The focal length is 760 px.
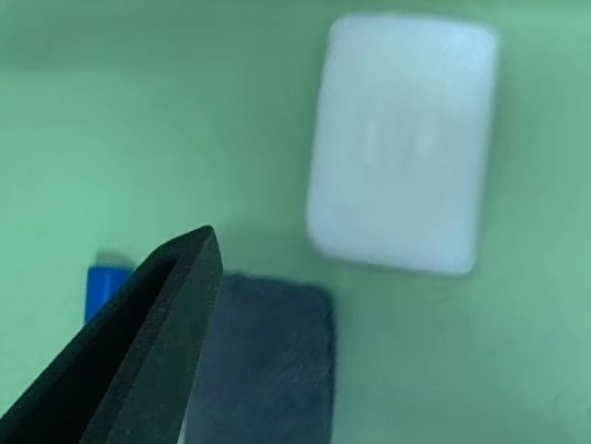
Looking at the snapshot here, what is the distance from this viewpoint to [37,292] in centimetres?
33.7

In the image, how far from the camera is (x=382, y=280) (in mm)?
285

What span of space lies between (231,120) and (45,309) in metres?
0.112

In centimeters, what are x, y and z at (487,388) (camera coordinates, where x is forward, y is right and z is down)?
(26.9, 7.1, 6.2)

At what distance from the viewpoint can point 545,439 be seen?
0.261 metres

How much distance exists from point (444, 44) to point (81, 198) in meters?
0.164

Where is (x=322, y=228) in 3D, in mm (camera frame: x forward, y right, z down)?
(267, 10, 2)

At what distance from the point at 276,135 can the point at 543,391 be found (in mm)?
141

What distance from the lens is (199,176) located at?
314 mm

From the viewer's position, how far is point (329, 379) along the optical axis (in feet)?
0.869

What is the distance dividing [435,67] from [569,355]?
4.42 inches

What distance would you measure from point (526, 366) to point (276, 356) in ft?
0.299

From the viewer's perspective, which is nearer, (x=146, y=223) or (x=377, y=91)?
(x=377, y=91)

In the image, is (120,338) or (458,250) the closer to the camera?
(120,338)

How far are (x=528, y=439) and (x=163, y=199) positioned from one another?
0.564ft

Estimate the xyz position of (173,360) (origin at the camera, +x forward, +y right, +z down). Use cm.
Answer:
(10.2, -1.5, 1.8)

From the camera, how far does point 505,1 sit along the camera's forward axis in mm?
274

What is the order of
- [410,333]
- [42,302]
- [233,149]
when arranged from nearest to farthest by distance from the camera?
1. [410,333]
2. [233,149]
3. [42,302]

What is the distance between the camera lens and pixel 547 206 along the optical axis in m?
0.265

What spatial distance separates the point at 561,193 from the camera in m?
0.263

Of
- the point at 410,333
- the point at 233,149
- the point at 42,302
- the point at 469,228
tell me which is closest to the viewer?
the point at 469,228

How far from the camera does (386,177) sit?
259 millimetres
